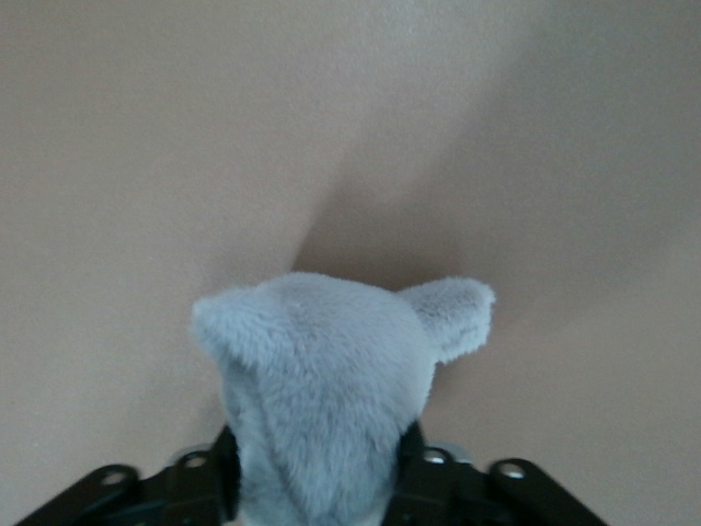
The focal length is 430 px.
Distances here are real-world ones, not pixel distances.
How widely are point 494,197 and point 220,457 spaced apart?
133 millimetres

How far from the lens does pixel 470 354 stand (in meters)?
0.18

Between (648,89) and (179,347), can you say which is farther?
(179,347)

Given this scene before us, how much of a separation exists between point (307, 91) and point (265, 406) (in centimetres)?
11.6

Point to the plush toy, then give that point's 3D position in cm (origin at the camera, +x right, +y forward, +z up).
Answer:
(329,373), at (-0.7, 11.9, -3.0)

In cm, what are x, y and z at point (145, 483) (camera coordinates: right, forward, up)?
(-5.5, 11.2, -5.8)

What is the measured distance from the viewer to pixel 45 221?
184 mm

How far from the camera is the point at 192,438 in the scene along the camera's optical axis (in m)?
0.21

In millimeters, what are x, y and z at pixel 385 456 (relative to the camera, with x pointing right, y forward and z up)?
(9, 118, -53)

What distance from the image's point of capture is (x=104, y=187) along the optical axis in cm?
17.8

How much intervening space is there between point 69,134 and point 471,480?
0.20 metres

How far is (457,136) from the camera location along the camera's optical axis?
6.44 inches

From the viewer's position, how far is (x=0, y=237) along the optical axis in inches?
7.35

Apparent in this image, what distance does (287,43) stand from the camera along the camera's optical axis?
0.522 ft

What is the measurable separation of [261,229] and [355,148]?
0.169ft

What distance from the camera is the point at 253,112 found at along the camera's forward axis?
166 mm

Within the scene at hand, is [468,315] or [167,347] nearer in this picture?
[468,315]
